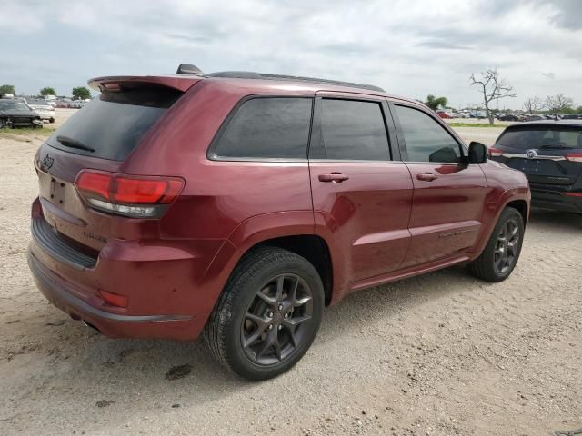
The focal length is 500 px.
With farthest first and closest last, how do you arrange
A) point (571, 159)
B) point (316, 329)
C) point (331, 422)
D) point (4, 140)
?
point (4, 140)
point (571, 159)
point (316, 329)
point (331, 422)

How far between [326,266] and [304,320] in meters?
0.37

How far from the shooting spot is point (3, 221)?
20.1ft

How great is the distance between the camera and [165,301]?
2.54 metres

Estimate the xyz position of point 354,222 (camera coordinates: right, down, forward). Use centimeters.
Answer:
(41, 3, 324)

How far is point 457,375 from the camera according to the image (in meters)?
3.14

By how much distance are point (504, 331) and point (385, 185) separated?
4.94 feet

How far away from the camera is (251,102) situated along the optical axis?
112 inches

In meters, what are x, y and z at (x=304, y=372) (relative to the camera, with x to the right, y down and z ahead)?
(0.08, 0.96, 3.11)

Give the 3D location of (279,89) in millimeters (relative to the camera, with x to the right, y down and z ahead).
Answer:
(-67, -764, 2990)

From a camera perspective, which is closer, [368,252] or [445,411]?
[445,411]

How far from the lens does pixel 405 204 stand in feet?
11.8

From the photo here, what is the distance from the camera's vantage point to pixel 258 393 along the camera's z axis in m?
2.88

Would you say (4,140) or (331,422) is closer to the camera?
(331,422)

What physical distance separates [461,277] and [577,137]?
3588 mm

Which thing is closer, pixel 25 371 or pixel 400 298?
pixel 25 371

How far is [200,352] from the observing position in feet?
10.8

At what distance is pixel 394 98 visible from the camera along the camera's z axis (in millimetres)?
3768

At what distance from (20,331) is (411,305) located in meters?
2.97

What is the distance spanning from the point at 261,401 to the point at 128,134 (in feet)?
5.31

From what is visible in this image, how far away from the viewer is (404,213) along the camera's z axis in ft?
11.9

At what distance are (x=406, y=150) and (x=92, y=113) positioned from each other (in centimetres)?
217

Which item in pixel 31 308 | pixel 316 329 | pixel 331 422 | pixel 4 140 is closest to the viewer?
pixel 331 422
